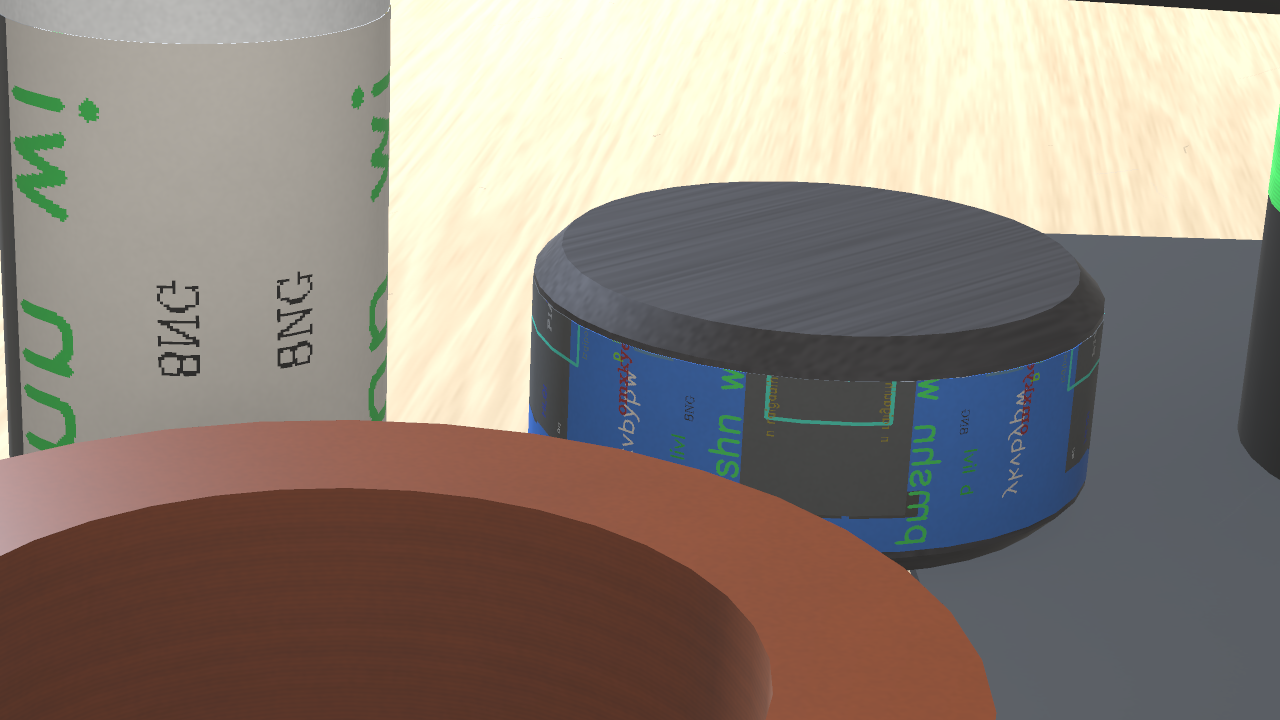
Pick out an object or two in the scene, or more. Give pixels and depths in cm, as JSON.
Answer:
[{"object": "can", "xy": [829, 355], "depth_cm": 33.6}]

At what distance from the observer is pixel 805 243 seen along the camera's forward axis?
1.236ft

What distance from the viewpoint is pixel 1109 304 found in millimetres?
469

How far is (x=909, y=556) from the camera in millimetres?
345

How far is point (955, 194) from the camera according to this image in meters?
0.55

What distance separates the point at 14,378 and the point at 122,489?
0.05 m

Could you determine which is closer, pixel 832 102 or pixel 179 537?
pixel 179 537

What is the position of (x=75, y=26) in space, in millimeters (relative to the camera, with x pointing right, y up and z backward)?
(-60, 36, -268)

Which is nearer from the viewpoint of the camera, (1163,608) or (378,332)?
(378,332)

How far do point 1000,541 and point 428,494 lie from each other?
0.406ft

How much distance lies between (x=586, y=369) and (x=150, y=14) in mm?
105

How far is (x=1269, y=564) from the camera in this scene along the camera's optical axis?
1.176ft

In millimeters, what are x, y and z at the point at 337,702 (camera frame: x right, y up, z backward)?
(-31, -36, -260)

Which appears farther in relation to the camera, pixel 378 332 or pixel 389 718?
pixel 378 332

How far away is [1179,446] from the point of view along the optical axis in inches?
15.79

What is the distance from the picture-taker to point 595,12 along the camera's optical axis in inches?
27.91

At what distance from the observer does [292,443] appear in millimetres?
263

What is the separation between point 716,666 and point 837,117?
382 millimetres
